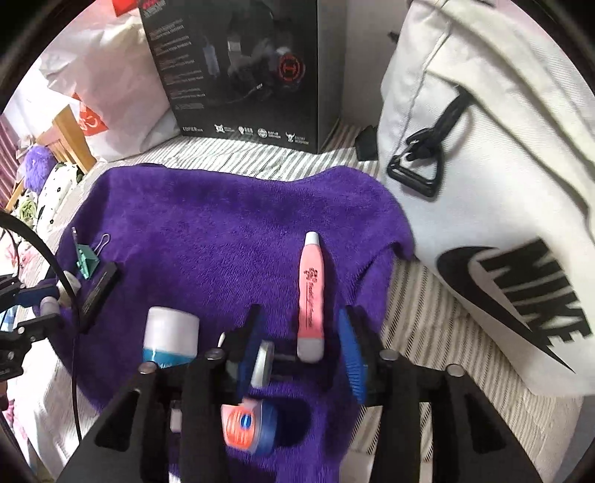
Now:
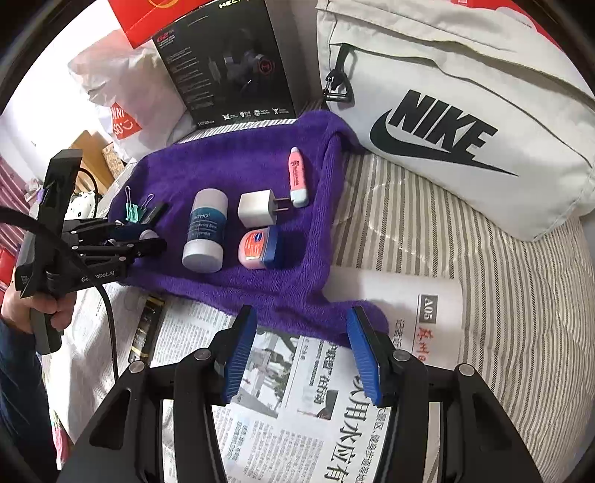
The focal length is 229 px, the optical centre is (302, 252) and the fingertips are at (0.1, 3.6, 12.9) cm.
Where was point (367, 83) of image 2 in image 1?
[479, 182]
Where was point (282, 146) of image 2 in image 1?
[292, 220]
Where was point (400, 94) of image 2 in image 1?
[523, 234]
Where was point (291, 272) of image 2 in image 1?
[293, 451]
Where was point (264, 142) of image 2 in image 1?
[265, 208]
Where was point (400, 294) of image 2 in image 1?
out of view
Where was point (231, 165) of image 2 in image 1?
[211, 230]
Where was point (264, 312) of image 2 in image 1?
out of view
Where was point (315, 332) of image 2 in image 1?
out of view
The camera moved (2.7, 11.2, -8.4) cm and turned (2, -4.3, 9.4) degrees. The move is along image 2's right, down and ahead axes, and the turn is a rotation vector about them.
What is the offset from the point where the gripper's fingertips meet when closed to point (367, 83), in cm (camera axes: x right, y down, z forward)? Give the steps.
In image 1: (479, 182)
Lens distortion: too large to triangulate
Depth by eye ≈ 16.4 cm
Right of the camera ≈ 6.0 cm
Down from the camera ≈ -15.8 cm
Offset = (right, down, depth) - fingertips = (6.0, -15.8, 16.4) - (0.1, 3.6, 12.9) = (5.9, -19.4, 3.5) cm
Between the fingers? no
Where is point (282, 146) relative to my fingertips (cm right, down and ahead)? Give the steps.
In image 1: (292, 220)
Lens distortion: too large to triangulate
Depth by eye ≈ 25.3 cm
Right of the camera ≈ -2.5 cm
Down from the camera ≈ -12.7 cm
Offset = (right, down, depth) - fingertips = (-2.5, -12.7, 25.3) - (0.1, 3.6, 12.9) = (-2.6, -16.3, 12.4) cm
Between the fingers? no
